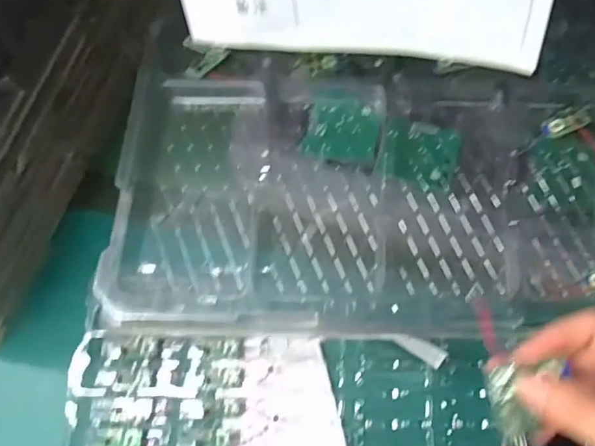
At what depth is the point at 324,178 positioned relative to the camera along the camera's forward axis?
0.402 m

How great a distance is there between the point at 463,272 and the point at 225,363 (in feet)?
0.851

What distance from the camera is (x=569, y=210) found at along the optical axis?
36.5 cm

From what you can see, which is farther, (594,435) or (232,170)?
(232,170)

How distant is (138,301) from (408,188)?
8.28 inches

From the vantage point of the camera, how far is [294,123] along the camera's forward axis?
42.2 cm

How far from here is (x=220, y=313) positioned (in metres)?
0.355

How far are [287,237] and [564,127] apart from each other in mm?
238

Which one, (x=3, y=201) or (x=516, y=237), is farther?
(x=3, y=201)

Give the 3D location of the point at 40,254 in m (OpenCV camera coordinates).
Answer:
(-0.263, 0.033, 0.588)

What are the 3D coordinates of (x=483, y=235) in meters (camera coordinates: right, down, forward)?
(0.140, 0.009, 0.366)

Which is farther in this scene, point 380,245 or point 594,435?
point 380,245

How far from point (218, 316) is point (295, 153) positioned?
0.142 m

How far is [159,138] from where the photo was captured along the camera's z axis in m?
0.435

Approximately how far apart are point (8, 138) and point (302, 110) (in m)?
0.272

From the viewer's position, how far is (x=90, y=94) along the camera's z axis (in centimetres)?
58.3

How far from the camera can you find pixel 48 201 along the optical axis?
57.8 cm

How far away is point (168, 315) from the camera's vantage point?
36.1cm

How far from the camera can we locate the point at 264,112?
42.7 cm

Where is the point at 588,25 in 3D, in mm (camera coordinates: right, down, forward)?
(265, -182, 428)

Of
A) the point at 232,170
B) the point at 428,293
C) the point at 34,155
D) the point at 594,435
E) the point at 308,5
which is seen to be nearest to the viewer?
the point at 308,5

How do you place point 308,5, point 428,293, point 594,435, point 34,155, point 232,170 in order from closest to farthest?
point 308,5 → point 594,435 → point 428,293 → point 232,170 → point 34,155

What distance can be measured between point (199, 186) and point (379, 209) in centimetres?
14.2
